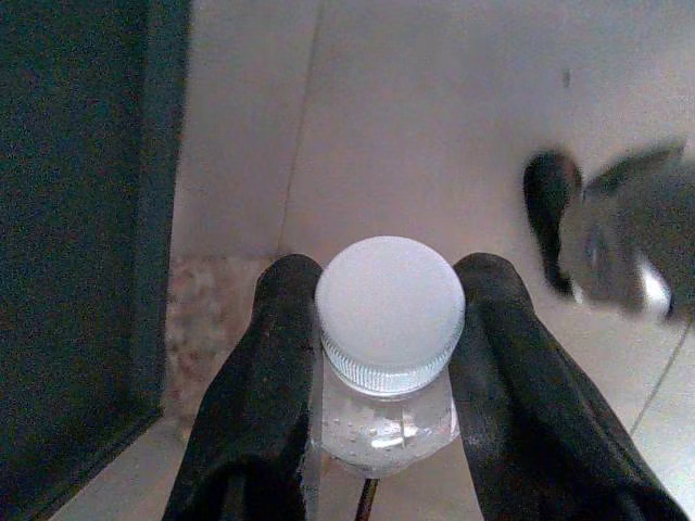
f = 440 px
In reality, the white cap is 1 inch wide.
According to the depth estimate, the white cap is 3 inches from the camera.
